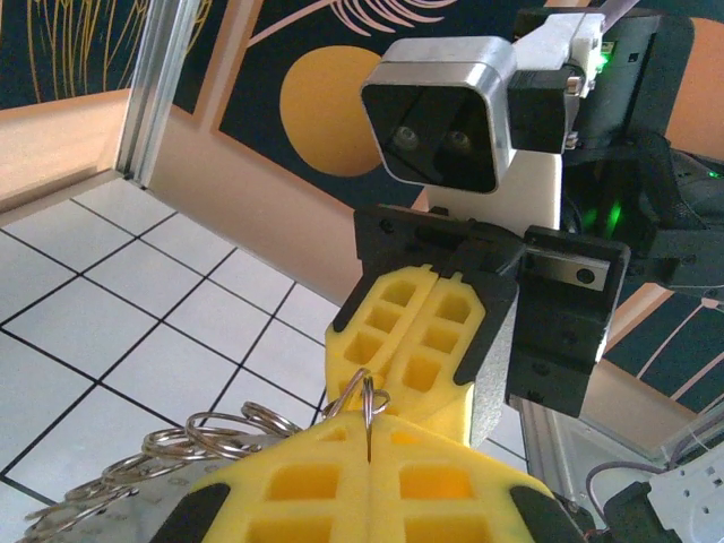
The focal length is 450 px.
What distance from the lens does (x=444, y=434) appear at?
0.409 ft

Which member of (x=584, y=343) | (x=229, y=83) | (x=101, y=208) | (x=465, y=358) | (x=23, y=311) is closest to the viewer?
(x=465, y=358)

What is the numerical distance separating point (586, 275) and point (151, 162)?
27.92 inches

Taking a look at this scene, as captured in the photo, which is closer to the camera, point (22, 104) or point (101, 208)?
point (22, 104)

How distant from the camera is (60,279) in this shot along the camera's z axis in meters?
0.466

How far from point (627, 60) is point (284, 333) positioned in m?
0.471

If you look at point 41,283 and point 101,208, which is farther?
point 101,208

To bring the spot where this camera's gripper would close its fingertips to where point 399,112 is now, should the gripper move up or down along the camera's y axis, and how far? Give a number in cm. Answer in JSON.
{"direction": "up", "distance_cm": 8.3}

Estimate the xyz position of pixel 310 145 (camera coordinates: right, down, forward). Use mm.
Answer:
(-72, -188, 653)

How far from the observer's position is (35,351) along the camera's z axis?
0.398 meters

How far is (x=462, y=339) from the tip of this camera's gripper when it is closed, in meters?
0.050

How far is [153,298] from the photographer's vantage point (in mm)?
509

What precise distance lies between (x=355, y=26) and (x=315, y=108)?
0.117m

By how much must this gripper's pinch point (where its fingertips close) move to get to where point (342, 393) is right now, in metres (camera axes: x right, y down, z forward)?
(-0.007, 0.001, 0.037)

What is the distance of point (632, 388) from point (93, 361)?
30.73 inches

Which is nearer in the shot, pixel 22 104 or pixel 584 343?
pixel 584 343

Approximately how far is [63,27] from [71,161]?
0.596ft

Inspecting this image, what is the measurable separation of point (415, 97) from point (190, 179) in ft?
2.167

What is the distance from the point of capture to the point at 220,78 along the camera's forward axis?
632 mm

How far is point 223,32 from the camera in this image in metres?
0.601

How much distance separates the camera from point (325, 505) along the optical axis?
0.197 ft

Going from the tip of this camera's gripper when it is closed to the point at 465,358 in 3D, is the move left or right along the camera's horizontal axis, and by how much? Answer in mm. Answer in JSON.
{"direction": "right", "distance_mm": 29}

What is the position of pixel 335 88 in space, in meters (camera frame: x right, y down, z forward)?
(-0.033, -0.253, 0.609)

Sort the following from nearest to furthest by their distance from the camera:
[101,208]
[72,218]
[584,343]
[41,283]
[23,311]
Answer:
[584,343], [23,311], [41,283], [72,218], [101,208]

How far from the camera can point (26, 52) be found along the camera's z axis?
0.437m

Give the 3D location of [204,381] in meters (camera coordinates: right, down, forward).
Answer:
(-0.161, 0.111, 0.460)

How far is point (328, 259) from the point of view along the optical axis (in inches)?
28.97
